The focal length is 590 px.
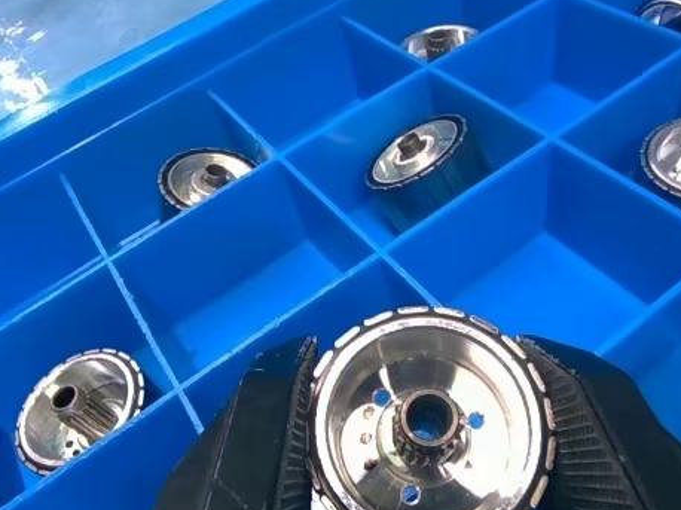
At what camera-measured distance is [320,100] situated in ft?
0.721

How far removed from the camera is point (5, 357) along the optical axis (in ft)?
0.496

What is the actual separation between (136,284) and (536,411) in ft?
0.381

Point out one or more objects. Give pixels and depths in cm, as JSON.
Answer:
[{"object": "shiny metal roller", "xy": [428, 431], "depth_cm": 8.7}]

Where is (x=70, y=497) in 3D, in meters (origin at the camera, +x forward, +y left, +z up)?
(0.124, 0.058, -0.052)

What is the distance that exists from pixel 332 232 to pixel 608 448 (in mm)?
107

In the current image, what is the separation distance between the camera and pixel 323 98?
0.220 m

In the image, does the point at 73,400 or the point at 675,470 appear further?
the point at 73,400

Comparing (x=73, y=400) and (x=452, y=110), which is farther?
(x=452, y=110)

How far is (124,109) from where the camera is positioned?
0.185m

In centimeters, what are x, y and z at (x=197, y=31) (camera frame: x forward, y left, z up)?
(18.8, 4.5, 7.0)

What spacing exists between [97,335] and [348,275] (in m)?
0.075

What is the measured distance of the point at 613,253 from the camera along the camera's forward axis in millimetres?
153

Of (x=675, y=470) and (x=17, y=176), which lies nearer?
(x=675, y=470)

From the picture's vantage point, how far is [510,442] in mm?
81

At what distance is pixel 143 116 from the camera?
0.188m

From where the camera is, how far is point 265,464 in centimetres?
6.5

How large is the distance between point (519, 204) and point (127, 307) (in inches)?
4.36
